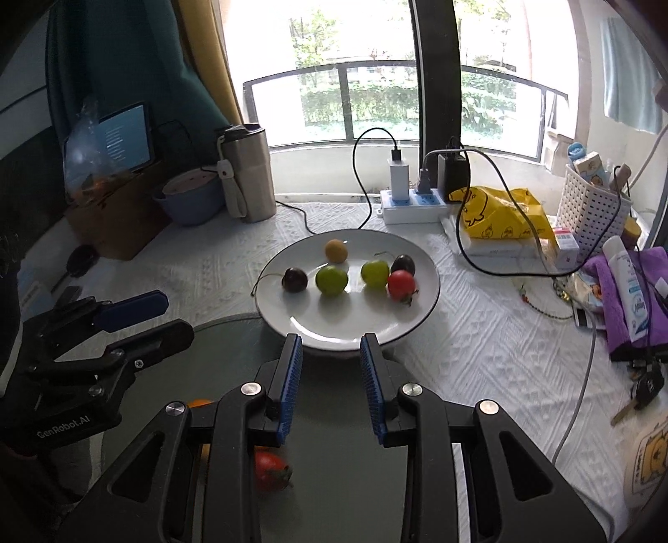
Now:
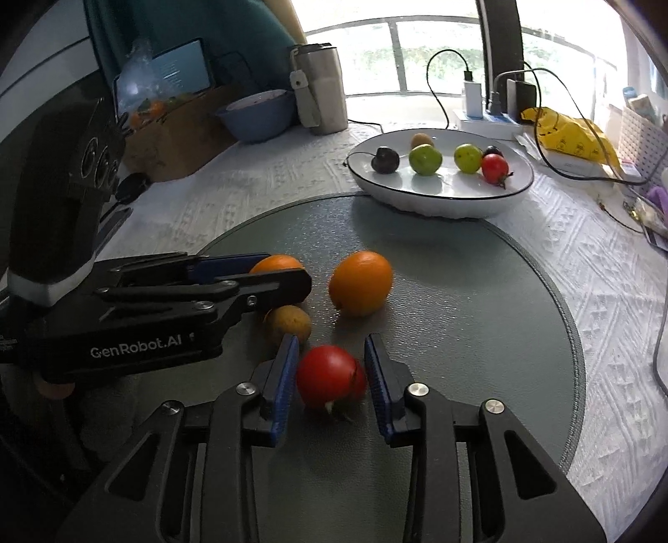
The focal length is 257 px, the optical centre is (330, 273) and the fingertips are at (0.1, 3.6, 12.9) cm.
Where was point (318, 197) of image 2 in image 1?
[233, 317]
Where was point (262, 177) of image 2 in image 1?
[191, 280]
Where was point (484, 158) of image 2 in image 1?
[391, 275]
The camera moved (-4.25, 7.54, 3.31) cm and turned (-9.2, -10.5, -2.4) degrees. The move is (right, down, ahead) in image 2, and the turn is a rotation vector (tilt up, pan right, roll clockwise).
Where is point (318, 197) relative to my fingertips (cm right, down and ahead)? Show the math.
Match in image 1: (233, 317)
Lens distortion: too large to triangulate
Estimated depth ~ 24.7 cm
Right of the camera ~ -1.1 cm
Down from the camera ~ -7.5 cm
From the fingertips = (right, down, depth) - fingertips = (-1.1, -7.5, 24.7) - (0.1, 3.6, 12.9) = (-1.2, -11.1, 11.8) cm
Between the fingers? no
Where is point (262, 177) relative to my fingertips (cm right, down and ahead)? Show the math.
Match in image 1: (191, 280)
Lens distortion: too large to triangulate
Estimated depth ~ 31.6 cm
Right of the camera ~ -9.0 cm
Down from the camera ~ -12.7 cm
From the fingertips = (right, down, depth) - fingertips = (-9.0, -12.7, 31.6) - (0.1, 3.6, 12.9) = (-9.1, -16.3, 18.7) cm
Between the fingers? no
